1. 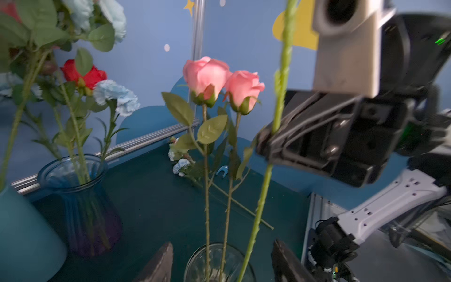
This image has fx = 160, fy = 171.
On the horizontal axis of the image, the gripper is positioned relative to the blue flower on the right.
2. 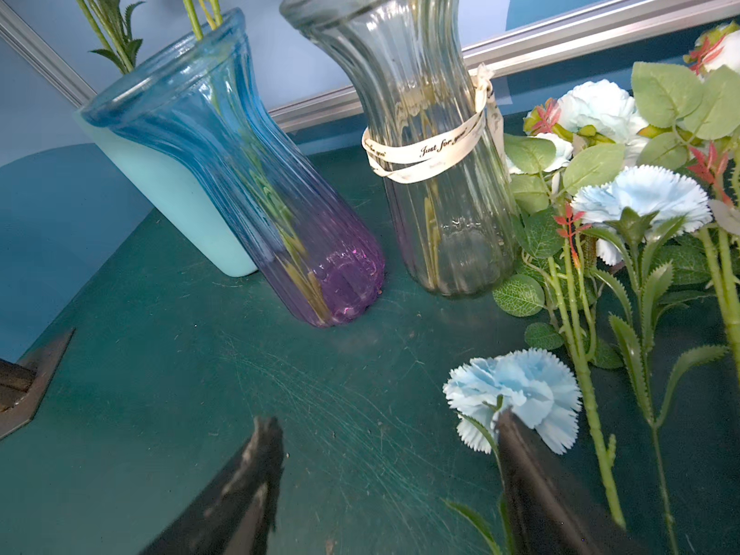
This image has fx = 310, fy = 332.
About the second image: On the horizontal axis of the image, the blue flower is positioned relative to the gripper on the right.
